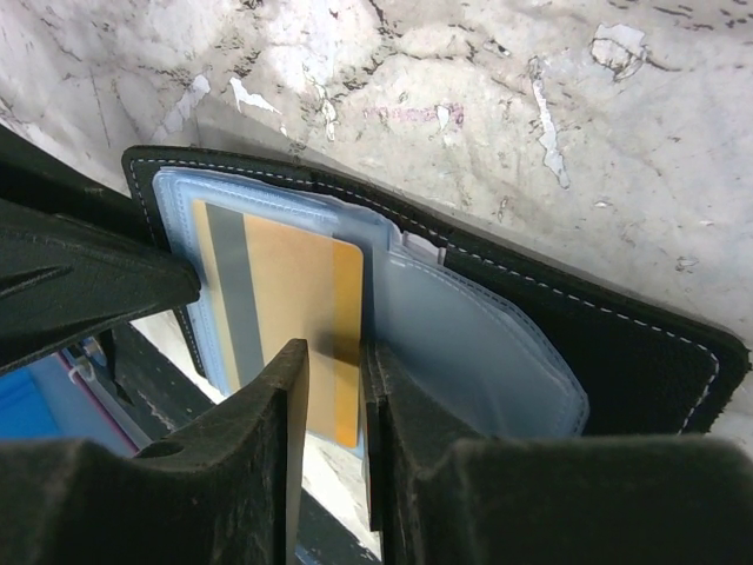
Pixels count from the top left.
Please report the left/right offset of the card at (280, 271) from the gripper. 1.5 cm to the left
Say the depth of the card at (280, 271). ~14.5 cm
